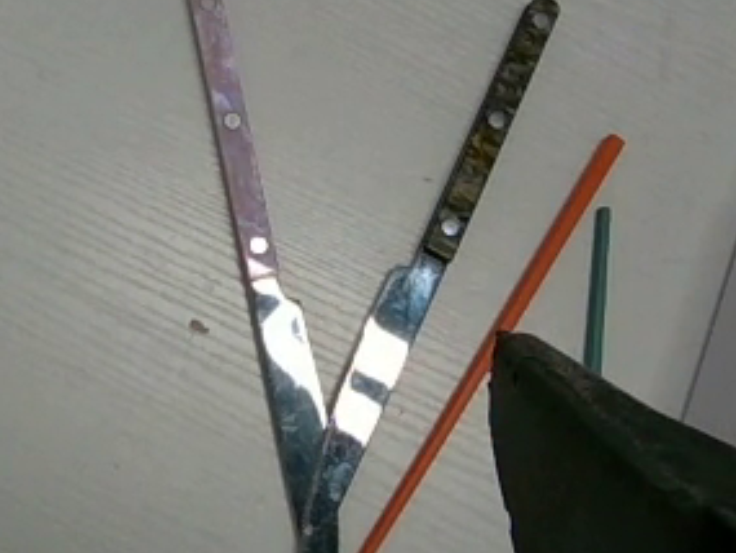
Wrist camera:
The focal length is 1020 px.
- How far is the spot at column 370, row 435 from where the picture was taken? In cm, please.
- The spot at column 370, row 435 sits about 35.7 centimeters away.
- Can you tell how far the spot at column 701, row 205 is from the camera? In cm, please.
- The camera is 41.0 centimeters from the spot at column 701, row 205.
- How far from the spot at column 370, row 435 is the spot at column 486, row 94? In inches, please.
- Estimated: 5.4 inches.
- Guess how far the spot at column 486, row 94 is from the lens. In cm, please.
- 39.1 centimeters.
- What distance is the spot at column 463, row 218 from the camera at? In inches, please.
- About 14.8 inches from the camera.
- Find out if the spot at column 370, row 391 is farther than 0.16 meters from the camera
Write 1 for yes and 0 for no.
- 1
